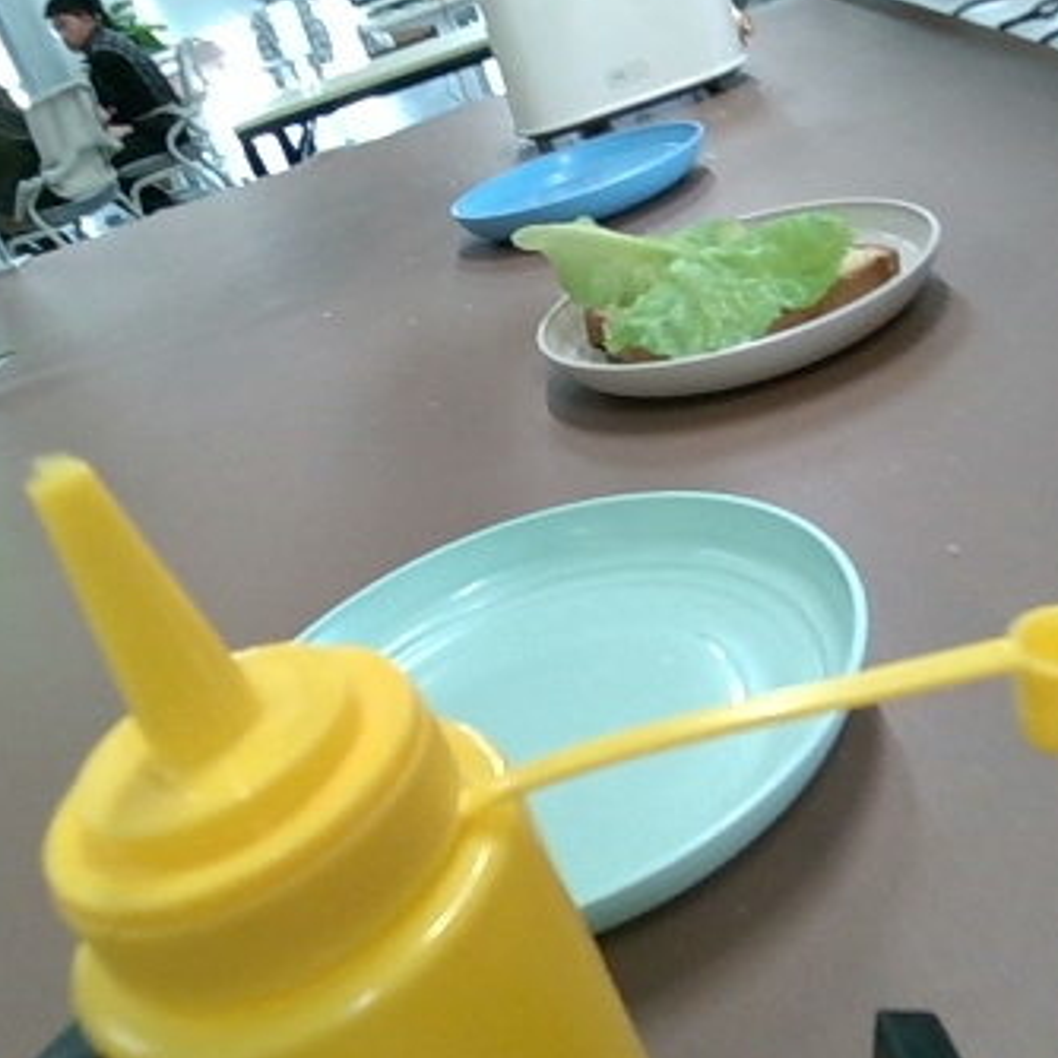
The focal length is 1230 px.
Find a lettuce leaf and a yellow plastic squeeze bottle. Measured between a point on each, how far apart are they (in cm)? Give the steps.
Lettuce leaf: at (701, 289), depth ≈ 54.7 cm
Yellow plastic squeeze bottle: at (340, 980), depth ≈ 10.3 cm
Offset in the image plane ≈ 17.8 cm
Depth offset = 54.7 - 10.3 = 44.4 cm
Straight-line distance = √(offset in the image plane² + depth offset²) = √(17.8² + 44.4²) = 47.8 cm
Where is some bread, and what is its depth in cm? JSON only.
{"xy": [869, 264], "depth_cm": 56.2}
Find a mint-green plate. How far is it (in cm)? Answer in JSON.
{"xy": [574, 622], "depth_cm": 39.8}
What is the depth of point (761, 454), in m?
0.482
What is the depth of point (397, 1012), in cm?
10.4
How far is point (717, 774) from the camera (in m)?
0.313
